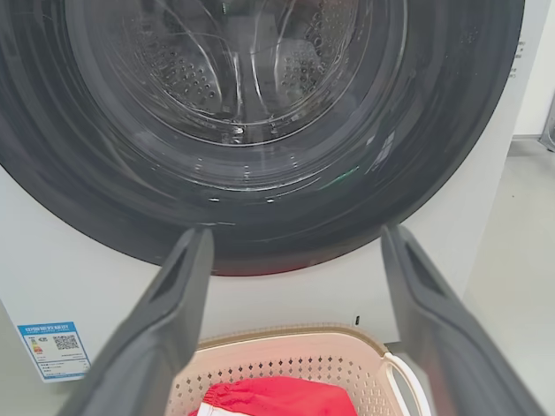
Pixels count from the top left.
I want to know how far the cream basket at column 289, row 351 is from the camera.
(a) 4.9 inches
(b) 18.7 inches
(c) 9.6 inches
(b) 18.7 inches

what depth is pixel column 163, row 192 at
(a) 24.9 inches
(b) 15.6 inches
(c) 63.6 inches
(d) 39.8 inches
(b) 15.6 inches

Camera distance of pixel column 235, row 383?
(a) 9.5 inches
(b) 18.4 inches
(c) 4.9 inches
(b) 18.4 inches

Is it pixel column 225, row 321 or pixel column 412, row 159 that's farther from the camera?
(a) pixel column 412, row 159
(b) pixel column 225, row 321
(b) pixel column 225, row 321

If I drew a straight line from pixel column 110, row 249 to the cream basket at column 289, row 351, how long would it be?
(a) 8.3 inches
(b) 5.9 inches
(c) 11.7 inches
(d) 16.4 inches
(a) 8.3 inches

